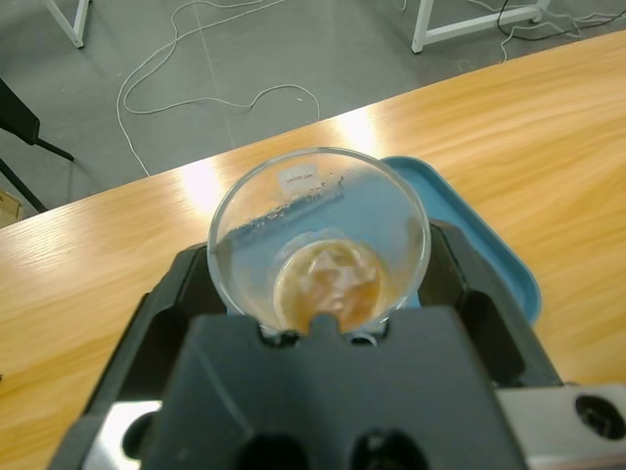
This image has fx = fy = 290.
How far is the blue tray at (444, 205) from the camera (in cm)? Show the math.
True size ~ 15.5 cm
Edges: (398, 157), (540, 306)
Apparent size = sqrt((540 - 398)**2 + (306 - 157)**2) = 206 px
Distance from the camera = focal length * true size / apparent size = 290 * 15.5 / 206 = 21.8 cm
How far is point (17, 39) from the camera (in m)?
2.00
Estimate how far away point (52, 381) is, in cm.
21.3
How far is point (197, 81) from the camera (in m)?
1.54
